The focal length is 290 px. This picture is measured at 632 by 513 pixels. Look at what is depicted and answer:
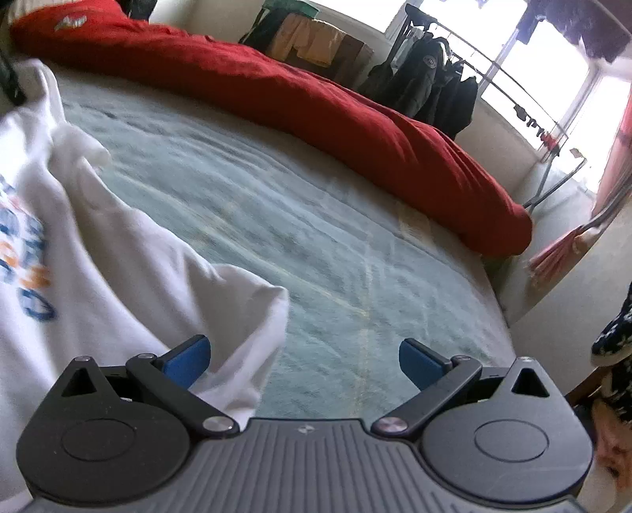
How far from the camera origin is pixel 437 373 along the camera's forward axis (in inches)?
3.58

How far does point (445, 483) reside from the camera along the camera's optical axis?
0.037m

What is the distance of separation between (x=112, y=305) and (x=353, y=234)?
28.7 cm

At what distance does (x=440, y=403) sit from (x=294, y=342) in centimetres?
14.8

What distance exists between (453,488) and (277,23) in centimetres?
187.3

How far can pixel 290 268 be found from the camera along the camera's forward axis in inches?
10.06

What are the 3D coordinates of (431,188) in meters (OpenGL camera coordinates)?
(0.240, 0.158, -0.516)

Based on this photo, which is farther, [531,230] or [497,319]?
[531,230]

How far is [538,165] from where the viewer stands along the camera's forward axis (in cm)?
170.4

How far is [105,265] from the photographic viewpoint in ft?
0.440

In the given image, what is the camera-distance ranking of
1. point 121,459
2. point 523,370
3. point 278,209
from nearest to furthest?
1. point 121,459
2. point 523,370
3. point 278,209

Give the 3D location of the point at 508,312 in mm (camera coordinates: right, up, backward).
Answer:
(1248, -258, -1504)

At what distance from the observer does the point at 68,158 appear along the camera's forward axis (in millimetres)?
179

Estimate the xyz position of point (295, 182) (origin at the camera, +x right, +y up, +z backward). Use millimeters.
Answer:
(-15, 116, -378)

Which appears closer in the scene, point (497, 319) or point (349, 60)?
point (497, 319)

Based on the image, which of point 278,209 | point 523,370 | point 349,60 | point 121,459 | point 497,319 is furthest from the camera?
point 349,60

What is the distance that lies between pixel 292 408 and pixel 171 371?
0.327 ft

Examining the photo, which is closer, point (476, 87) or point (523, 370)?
point (523, 370)

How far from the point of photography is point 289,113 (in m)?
0.473

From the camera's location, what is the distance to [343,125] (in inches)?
18.75

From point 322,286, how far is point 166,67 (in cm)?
53.1

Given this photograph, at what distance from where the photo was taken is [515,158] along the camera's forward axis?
1.794 m

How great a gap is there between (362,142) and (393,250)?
23.2 centimetres
